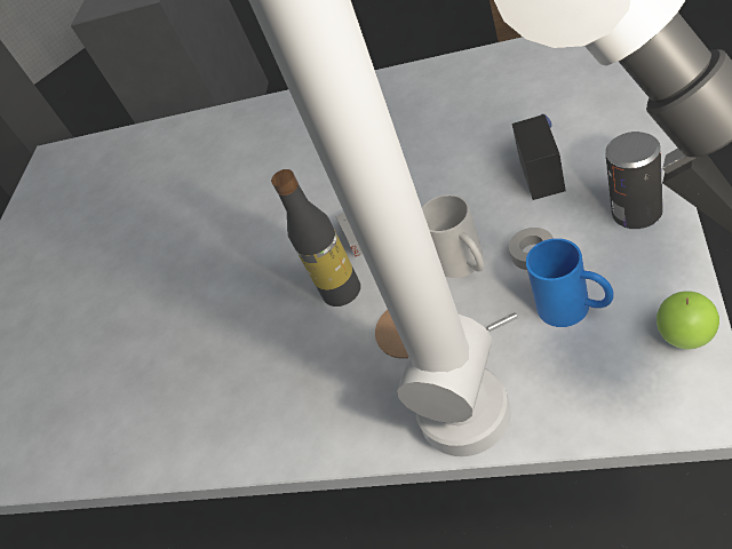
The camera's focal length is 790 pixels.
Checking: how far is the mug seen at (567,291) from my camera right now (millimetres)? about 944 millimetres
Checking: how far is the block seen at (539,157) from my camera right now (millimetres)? about 1094 millimetres
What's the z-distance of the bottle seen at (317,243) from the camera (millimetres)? about 1036 millimetres
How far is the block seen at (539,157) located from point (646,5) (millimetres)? about 617 millimetres
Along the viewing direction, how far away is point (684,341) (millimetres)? about 892 millimetres
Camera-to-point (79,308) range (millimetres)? about 1305 millimetres
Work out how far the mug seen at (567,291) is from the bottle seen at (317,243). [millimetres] about 326 millimetres
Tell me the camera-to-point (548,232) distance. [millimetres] about 1077 millimetres
